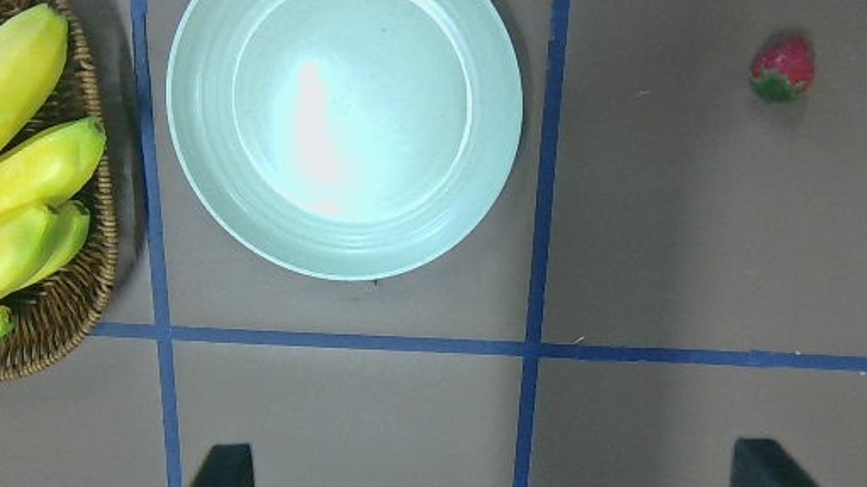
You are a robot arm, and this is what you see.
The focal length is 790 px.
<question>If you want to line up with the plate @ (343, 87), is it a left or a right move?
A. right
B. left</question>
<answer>B.</answer>
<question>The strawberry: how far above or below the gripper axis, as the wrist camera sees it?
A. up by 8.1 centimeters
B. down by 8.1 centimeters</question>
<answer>A.</answer>
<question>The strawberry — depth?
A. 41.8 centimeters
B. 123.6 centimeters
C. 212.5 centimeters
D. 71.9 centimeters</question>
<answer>A.</answer>
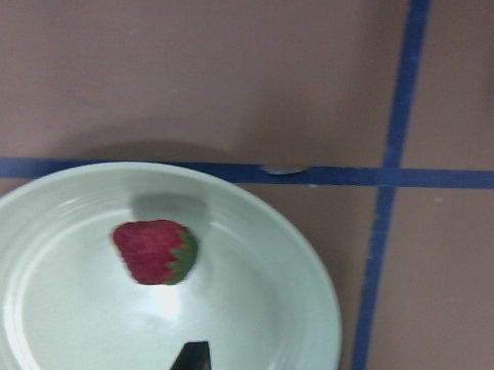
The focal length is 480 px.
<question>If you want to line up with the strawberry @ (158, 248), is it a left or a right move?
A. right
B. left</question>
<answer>B.</answer>
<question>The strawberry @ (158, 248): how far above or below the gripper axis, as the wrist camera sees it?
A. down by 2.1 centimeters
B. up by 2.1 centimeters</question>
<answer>B.</answer>
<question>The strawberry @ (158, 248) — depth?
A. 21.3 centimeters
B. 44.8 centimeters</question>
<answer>A.</answer>
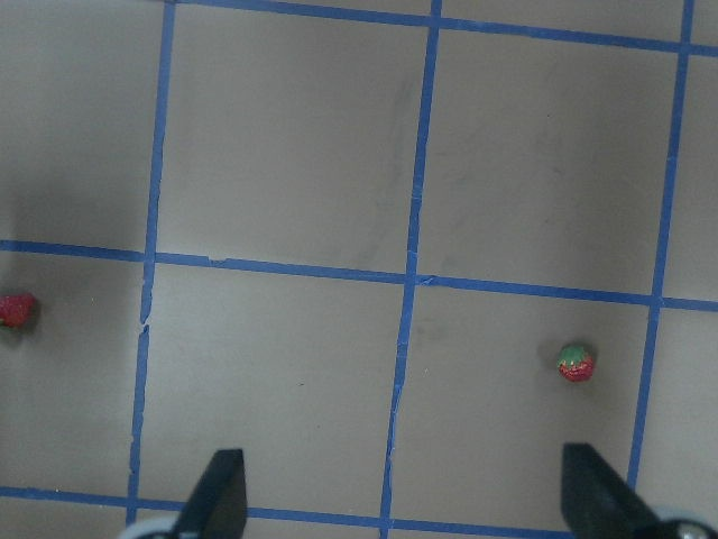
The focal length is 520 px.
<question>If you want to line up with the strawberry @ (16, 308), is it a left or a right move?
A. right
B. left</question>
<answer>B.</answer>
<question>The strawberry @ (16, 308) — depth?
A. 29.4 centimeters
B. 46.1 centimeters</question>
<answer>B.</answer>
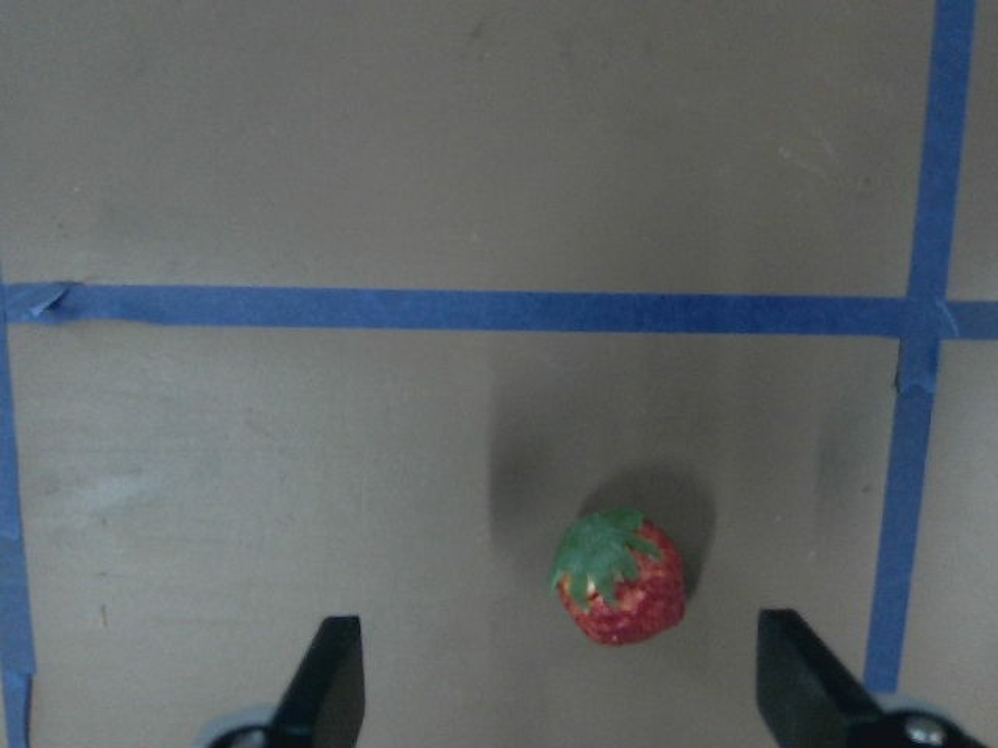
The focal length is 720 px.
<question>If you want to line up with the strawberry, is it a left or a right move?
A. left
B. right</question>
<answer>B.</answer>
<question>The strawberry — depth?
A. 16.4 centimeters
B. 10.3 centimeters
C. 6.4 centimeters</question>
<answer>A.</answer>
